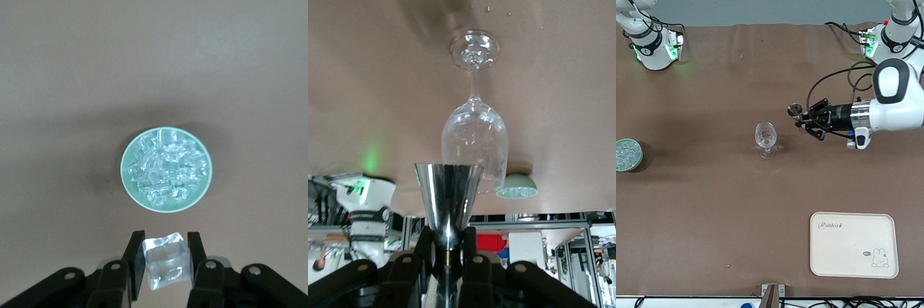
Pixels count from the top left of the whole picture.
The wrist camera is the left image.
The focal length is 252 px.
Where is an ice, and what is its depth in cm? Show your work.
Location: (168, 168)
Opposite edges: (138, 189), (195, 141)
Apparent size = sqrt((195 - 138)^2 + (189 - 141)^2) = 75 px
Actual size: about 11.4 cm
Depth = focal length * actual size / apparent size = 252 * 11.4 / 75 = 38.3 cm
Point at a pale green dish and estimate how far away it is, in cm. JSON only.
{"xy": [124, 172], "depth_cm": 37.2}
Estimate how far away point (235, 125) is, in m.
0.404
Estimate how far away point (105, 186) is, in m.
0.429
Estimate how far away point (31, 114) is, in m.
0.391
